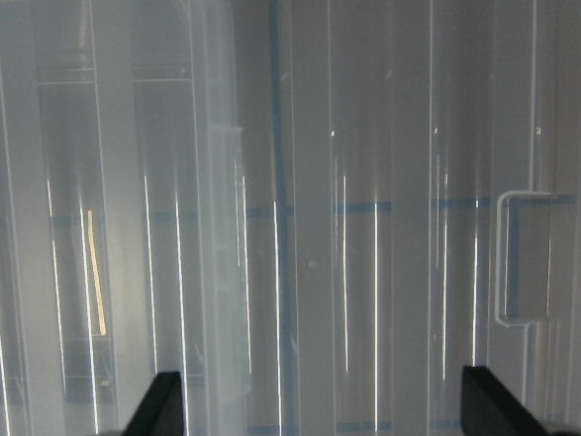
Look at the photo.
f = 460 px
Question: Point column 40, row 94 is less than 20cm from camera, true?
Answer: nope

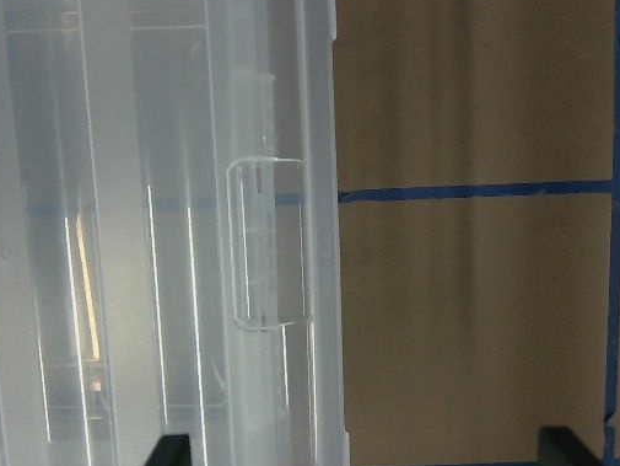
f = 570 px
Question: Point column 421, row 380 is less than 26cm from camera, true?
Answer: nope

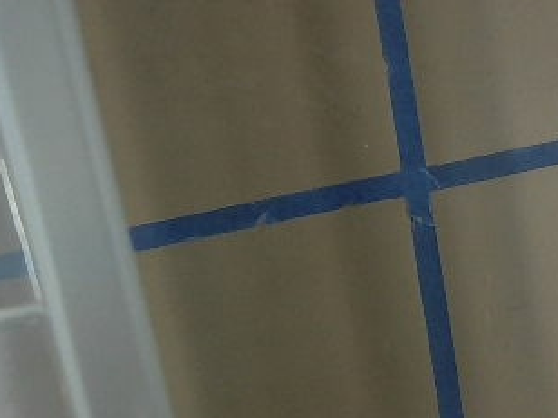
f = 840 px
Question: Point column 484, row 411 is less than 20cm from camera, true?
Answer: nope

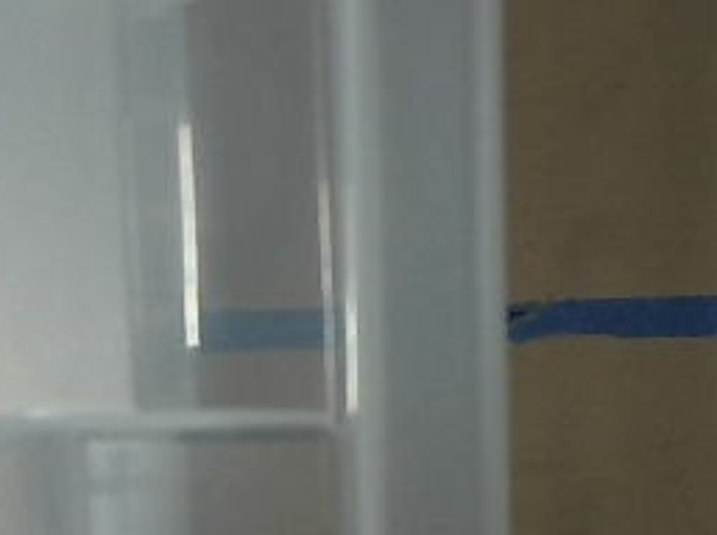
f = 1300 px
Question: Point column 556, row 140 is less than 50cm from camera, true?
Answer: yep

